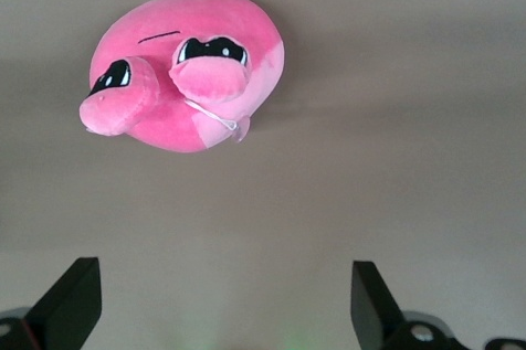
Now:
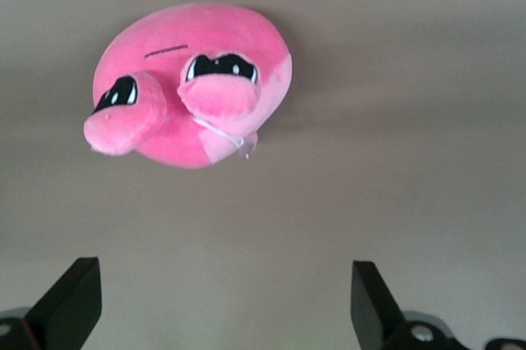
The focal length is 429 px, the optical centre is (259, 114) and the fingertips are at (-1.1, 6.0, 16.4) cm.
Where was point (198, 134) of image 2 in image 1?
[191, 117]
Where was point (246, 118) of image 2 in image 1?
[237, 100]
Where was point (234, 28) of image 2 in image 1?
[226, 14]
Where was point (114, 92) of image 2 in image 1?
[108, 75]
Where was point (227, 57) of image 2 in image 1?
[217, 41]
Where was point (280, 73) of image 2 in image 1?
[271, 59]
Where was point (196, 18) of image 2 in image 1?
[188, 5]
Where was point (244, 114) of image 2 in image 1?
[234, 95]
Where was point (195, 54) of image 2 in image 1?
[186, 38]
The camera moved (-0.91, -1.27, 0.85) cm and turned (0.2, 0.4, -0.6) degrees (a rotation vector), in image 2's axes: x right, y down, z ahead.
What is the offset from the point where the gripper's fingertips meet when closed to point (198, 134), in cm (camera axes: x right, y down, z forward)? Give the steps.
In image 1: (191, 117)
Lens distortion: small
Corrected for the turn = (191, 117) rotated by (-0.2, -0.4, 0.6) degrees = (188, 118)
Parallax in y = 118 - 134 = -16 px
Pixels from centre = 118 - 114 = 4 px
Depth = (focal length * move down - pixels from centre * move ahead) / parallax = (429 * (-1.27) - 4 * 0.85) / (-16) = (-544.83 - 3.4) / (-16) = -548.23 / (-16) = 34.3 cm
Right of the camera = (x - centre x) * depth / focal length = (198 - 259) * 34.3 / 429 = -4.9 cm
Down from the camera = (y - centre y) * depth / focal length = (134 - 114) * 34.3 / 429 = 1.6 cm
From the fingertips = (right, down, depth) - fingertips = (-4.9, 1.6, 34.3) - (-1.1, 6.0, 16.4) = (-3.8, -4.4, 17.9) cm
Between the fingers? no
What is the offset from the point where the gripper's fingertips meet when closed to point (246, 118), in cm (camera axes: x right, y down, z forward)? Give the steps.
In image 1: (237, 100)
Lens distortion: small
Corrected for the turn = (237, 100) rotated by (-0.2, -0.4, 0.6) degrees = (234, 101)
Parallax in y = 101 - 118 = -17 px
Pixels from centre = 101 - 114 = -13 px
Depth = (focal length * move down - pixels from centre * move ahead) / parallax = (429 * (-1.27) - (-13) * 0.85) / (-17) = (-544.83 - (-11.05)) / (-17) = -533.78 / (-17) = 31.4 cm
Right of the camera = (x - centre x) * depth / focal length = (246 - 259) * 31.4 / 429 = -1.0 cm
Down from the camera = (y - centre y) * depth / focal length = (118 - 114) * 31.4 / 429 = 0.3 cm
From the fingertips = (right, down, depth) - fingertips = (-1.0, 0.3, 31.4) - (-1.1, 6.0, 16.4) = (0.1, -5.7, 15.0) cm
Between the fingers? no
